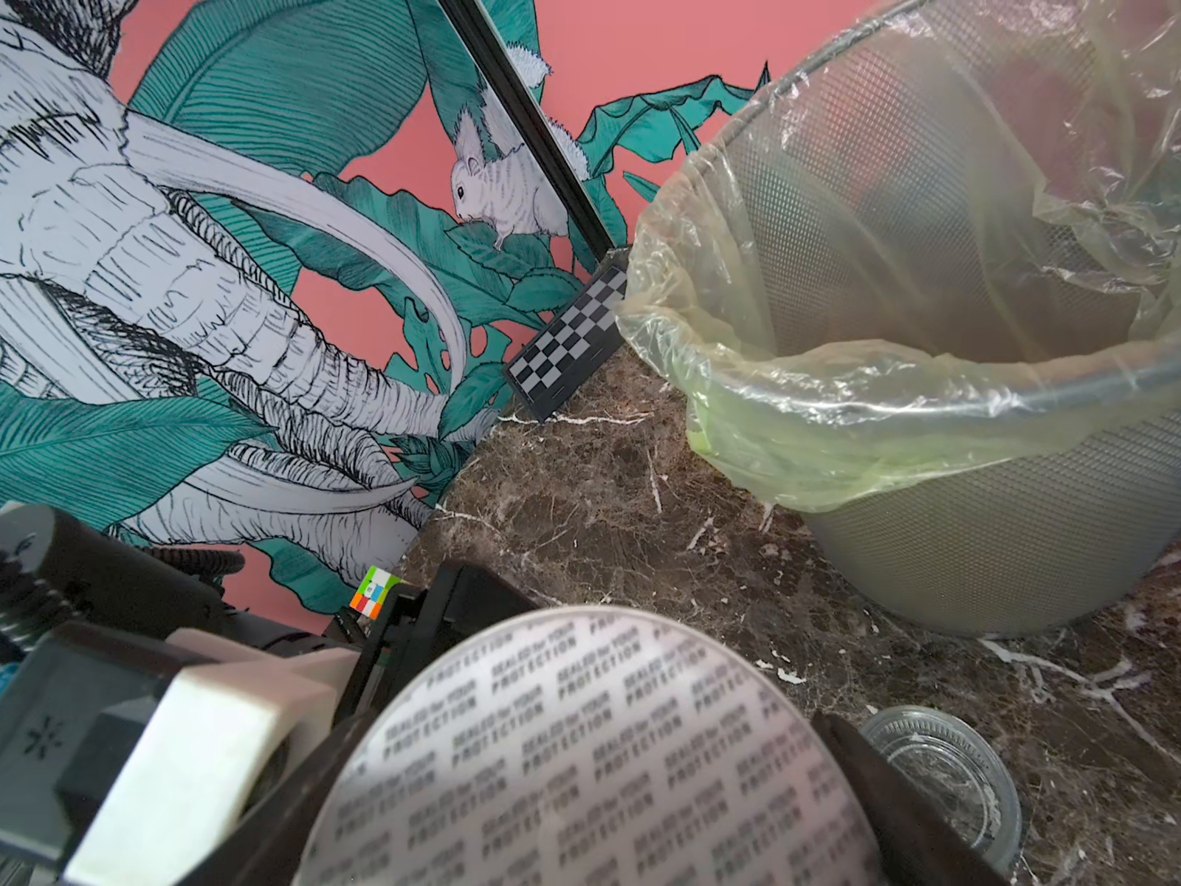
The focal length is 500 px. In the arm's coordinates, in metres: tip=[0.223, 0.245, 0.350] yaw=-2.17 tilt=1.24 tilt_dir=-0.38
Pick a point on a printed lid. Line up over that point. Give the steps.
Printed lid: pixel (597, 750)
Where the gripper would land: (588, 738)
Gap right in the picture ≈ 0.015 m
Gap up in the picture ≈ -0.007 m
Picture right, in the arm's axes = (cos(yaw), sin(yaw)) = (cos(-2.17), sin(-2.17)) = (-0.564, -0.826)
Picture up, in the arm's axes = (-sin(yaw), cos(yaw)) = (0.826, -0.564)
Move = gap right * picture right + gap up * picture up = 0.015 * (-0.564, -0.826) + (-0.007) * (0.826, -0.564) = (-0.014, -0.008) m
Target = tip + move = (0.223, 0.245) + (-0.014, -0.008) = (0.209, 0.237) m
Distance to move = sqrt((-0.014)^2 + (-0.008)^2) = 0.016 m
Lined up to begin with (within 0.02 m)? 0.016 < 0.02, so yes
